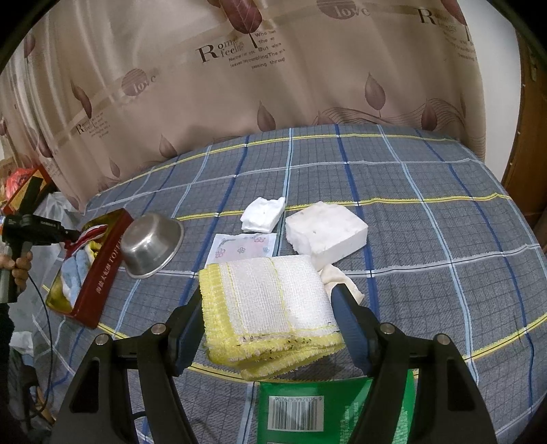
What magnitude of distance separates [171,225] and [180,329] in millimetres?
269

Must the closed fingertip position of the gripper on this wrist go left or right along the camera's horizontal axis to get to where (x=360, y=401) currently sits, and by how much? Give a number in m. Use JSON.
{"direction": "right", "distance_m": 0.046}

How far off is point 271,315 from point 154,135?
1.942 ft

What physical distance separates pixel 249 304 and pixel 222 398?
4.97 inches

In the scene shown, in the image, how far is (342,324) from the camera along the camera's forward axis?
0.291ft

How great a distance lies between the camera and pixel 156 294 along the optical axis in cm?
24.0

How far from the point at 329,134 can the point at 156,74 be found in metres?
0.451

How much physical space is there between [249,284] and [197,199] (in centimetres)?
30.5

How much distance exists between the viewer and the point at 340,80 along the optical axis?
0.354 meters

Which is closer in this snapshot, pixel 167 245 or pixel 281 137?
pixel 167 245

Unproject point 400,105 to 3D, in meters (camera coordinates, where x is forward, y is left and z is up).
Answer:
(0.363, -0.303, 0.302)

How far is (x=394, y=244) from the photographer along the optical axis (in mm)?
211

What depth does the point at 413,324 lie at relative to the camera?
5.77 inches

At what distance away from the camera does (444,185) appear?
0.250 m

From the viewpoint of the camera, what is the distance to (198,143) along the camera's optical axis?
0.497 metres

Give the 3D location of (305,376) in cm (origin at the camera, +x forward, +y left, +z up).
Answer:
(14.5, -2.8, -12.2)

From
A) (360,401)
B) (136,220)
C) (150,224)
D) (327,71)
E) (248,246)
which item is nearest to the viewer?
(360,401)

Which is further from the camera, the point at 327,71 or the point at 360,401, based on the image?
the point at 327,71

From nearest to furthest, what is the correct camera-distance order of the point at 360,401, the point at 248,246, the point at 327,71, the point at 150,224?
the point at 360,401
the point at 248,246
the point at 150,224
the point at 327,71

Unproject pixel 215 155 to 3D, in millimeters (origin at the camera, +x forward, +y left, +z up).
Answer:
(469, 136, 184)

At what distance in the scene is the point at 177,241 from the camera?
0.988 ft

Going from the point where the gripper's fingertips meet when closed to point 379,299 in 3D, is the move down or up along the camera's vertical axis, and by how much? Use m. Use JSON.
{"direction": "down", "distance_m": 0.027}

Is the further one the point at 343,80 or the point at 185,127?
the point at 185,127

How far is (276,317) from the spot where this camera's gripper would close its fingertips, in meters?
0.032

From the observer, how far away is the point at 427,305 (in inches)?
6.02

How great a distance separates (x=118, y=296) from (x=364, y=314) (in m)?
0.336

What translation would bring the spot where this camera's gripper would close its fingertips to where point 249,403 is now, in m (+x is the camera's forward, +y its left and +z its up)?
(0.007, 0.021, -0.112)
